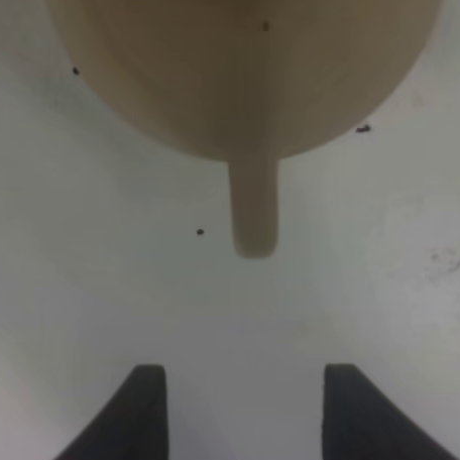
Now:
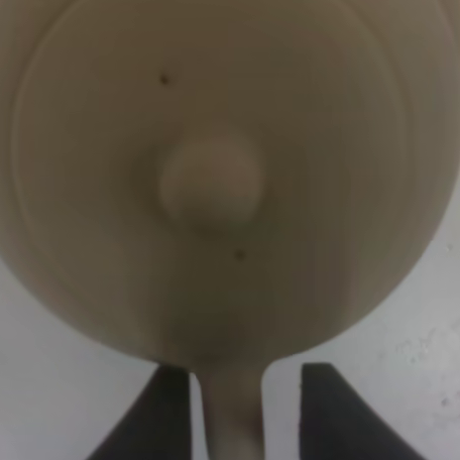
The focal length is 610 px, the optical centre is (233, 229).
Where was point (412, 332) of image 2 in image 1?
[409, 188]
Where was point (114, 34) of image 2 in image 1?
out of view
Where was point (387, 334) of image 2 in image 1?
[388, 190]
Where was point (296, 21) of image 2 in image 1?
out of view
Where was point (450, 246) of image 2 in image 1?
[448, 107]
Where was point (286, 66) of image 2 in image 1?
out of view
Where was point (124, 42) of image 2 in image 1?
out of view
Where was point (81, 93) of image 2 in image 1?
out of view
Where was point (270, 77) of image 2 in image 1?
out of view
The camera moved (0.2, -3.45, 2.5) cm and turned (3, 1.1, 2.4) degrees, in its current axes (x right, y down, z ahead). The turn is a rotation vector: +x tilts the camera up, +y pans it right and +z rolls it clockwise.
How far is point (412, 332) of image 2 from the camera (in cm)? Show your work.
Match in image 1: (409, 188)
Lens distortion: small
Without the rotation = (409, 188) rotated by (-3, -1.1, -2.4) degrees = (395, 213)
Parallax in y = 213 - 332 = -119 px
Pixels from centre = 213 - 229 = -16 px
Depth = (focal length × move down - pixels from centre × move ahead) / parallax = (610 × (-3.45) - (-16) × 2.5) / (-119) = (-2104.5 - (-40)) / (-119) = -2064.5 / (-119) = 17.3 cm
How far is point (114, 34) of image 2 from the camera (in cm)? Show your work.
Match in image 1: out of view, so can't triangulate
Depth by eye ≈ 7.9 cm
